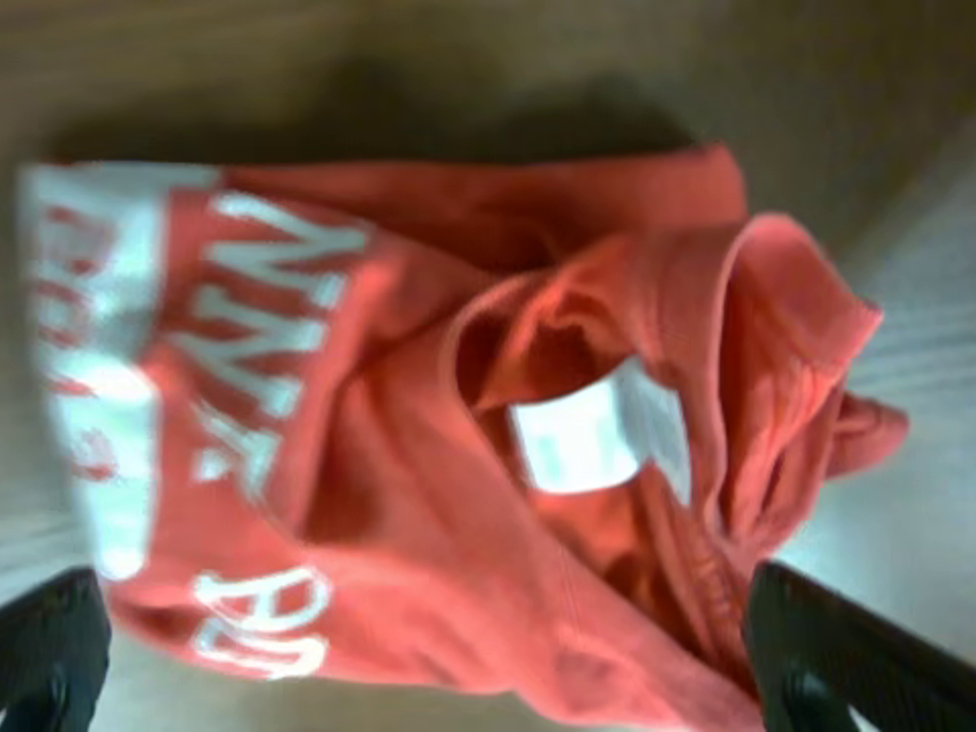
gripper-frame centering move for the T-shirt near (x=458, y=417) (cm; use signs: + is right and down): (0.8, 2.3)
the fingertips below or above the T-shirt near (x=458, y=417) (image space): below
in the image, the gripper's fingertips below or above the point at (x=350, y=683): above
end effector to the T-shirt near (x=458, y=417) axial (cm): 9.1
